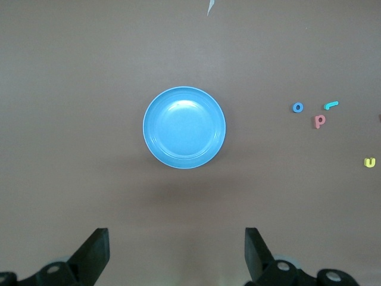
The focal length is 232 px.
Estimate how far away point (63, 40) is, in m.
0.530
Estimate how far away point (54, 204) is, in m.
0.601
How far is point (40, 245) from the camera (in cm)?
62.0
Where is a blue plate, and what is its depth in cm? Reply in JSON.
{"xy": [184, 127], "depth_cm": 56.6}
